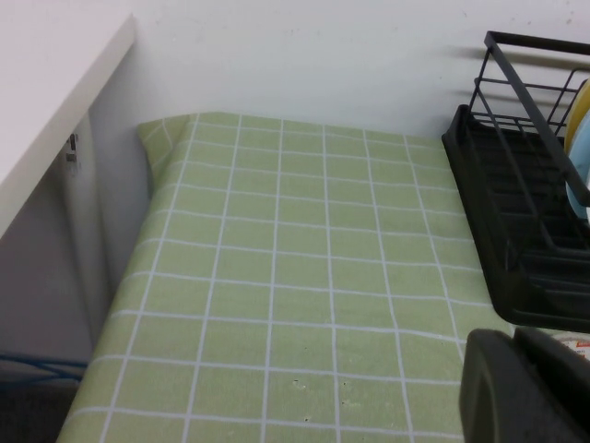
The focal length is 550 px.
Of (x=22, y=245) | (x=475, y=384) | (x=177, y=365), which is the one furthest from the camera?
(x=22, y=245)

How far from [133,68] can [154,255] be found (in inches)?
13.25

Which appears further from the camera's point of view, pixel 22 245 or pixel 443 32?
pixel 22 245

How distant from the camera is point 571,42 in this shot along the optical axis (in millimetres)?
643

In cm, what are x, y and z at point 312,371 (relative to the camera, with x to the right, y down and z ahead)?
(1.6, 10.7, 41.8)

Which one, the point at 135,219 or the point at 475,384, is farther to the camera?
the point at 135,219

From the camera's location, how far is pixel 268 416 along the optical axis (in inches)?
15.20

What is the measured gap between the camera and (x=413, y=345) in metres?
0.448

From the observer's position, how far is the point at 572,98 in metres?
0.696

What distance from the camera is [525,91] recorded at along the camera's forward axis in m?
0.513

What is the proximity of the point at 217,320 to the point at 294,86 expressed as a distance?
15.05 inches

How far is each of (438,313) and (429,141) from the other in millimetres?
291

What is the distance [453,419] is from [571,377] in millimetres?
339

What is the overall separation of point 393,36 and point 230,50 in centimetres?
20.0

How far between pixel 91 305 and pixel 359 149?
1.699 feet

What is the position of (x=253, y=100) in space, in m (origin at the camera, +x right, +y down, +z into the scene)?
(-0.050, -0.170, 0.737)

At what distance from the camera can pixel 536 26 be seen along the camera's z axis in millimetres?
650

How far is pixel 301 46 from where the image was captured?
27.00 inches

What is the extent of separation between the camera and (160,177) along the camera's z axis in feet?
2.040

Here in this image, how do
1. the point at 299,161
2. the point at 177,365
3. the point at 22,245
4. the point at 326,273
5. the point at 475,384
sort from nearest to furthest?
the point at 475,384 < the point at 177,365 < the point at 326,273 < the point at 299,161 < the point at 22,245

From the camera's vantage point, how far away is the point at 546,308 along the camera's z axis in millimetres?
480

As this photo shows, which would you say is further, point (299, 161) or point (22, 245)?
point (22, 245)

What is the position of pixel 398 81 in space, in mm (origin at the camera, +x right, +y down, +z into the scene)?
(135, -185, 702)
